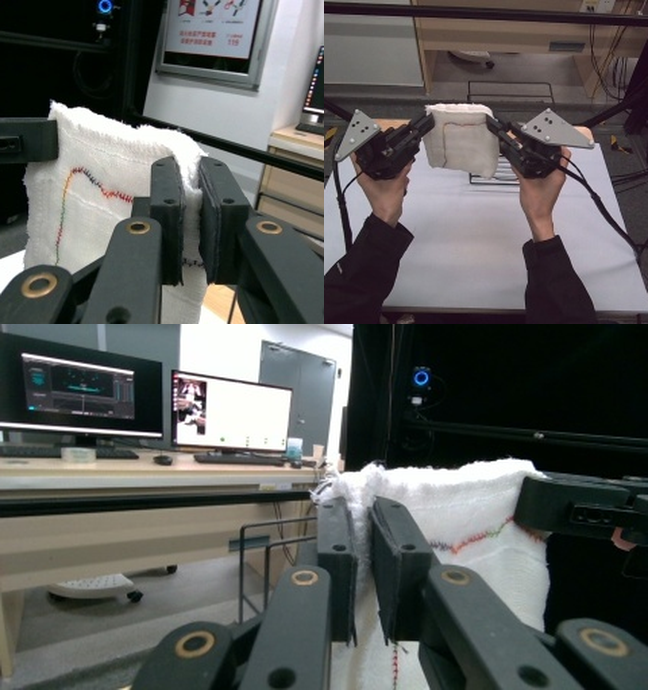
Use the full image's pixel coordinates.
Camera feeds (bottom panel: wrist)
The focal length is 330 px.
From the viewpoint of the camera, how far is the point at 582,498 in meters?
0.142

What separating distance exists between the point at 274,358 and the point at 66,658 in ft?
13.873

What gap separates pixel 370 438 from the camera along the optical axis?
1.520 metres

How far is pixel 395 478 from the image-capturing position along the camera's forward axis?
0.111m

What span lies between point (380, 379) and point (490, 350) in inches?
16.64

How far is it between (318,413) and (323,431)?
0.999 feet

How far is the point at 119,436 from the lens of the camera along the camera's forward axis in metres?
1.497

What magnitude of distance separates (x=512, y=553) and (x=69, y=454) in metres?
1.435

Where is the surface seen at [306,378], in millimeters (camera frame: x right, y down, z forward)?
(-268, -1920, 4911)

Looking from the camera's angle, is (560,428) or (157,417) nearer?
(560,428)

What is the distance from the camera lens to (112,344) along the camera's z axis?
1559 millimetres

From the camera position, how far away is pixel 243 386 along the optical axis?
1.683m

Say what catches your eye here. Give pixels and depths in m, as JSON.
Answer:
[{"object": "towel", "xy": [465, 514], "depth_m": 0.141}]

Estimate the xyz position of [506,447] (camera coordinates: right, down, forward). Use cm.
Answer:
(64.2, -20.9, 116.4)

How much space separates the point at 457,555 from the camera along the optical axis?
0.146m

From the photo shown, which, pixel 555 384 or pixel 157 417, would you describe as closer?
pixel 555 384

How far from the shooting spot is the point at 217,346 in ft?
13.381

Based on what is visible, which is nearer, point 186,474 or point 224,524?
point 186,474
